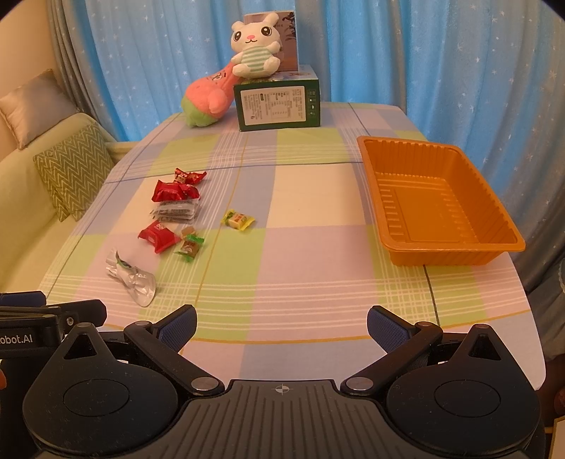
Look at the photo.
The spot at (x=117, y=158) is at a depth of 1216 mm.
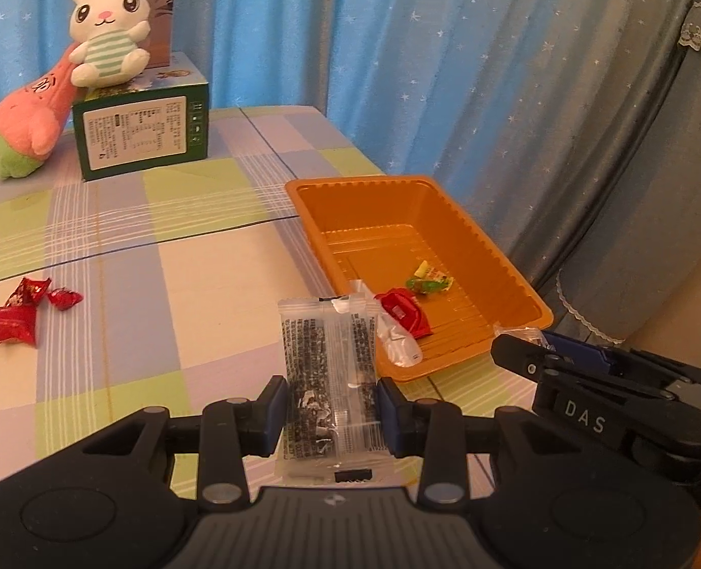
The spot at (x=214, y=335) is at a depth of 346 mm.
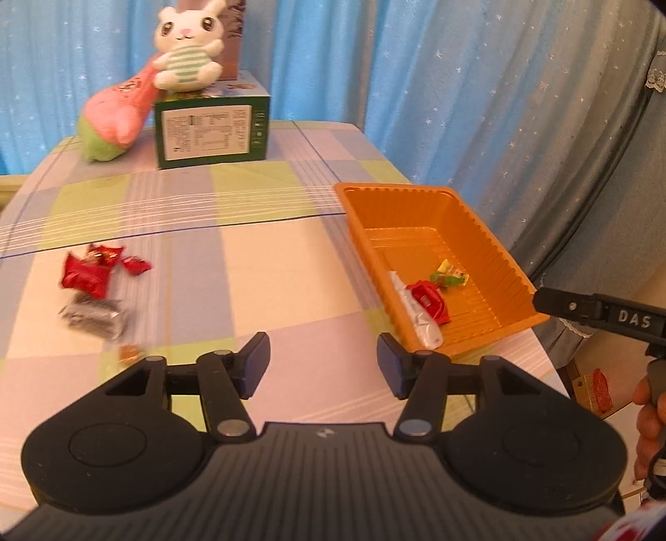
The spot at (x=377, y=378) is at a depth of 303 mm.
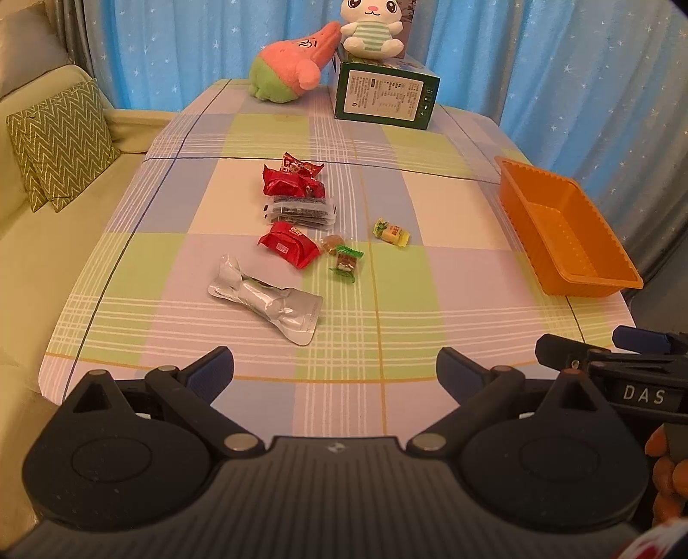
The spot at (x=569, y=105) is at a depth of 703 mm.
